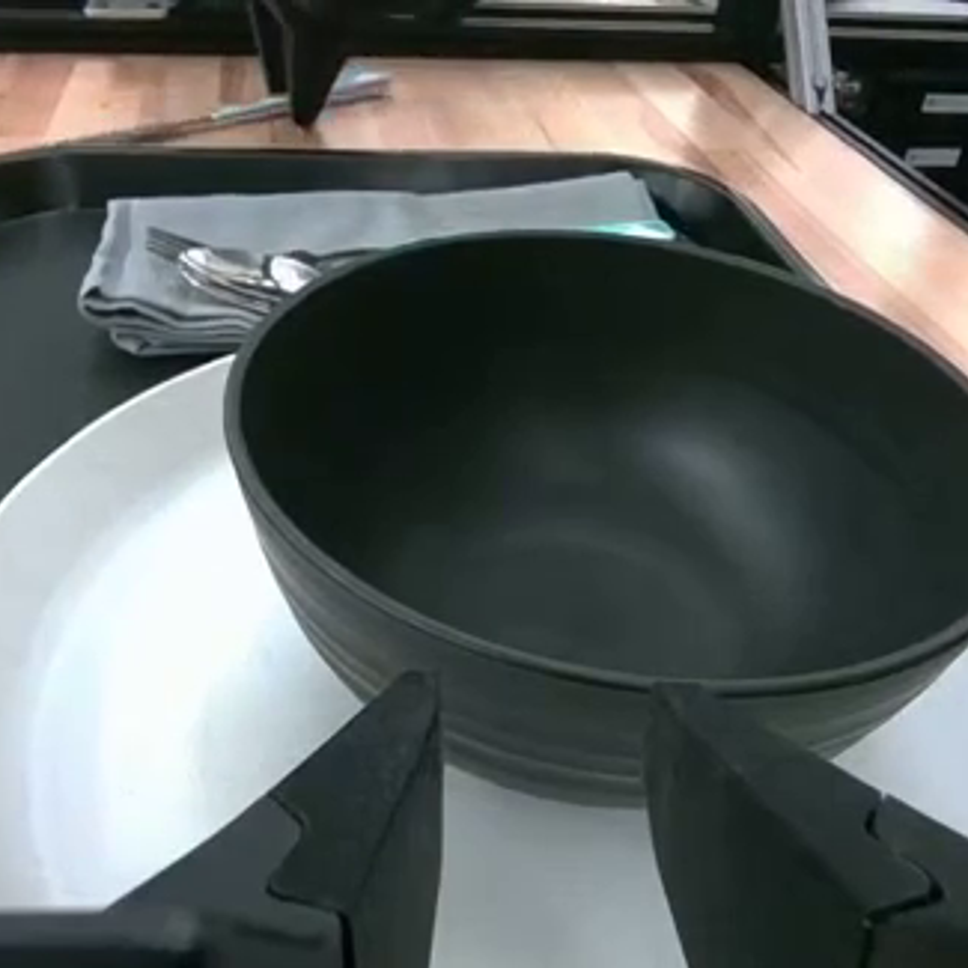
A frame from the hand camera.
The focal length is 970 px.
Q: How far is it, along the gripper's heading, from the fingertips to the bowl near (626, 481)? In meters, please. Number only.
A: 0.146
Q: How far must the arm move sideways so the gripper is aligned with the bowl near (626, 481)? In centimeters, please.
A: right 3.3
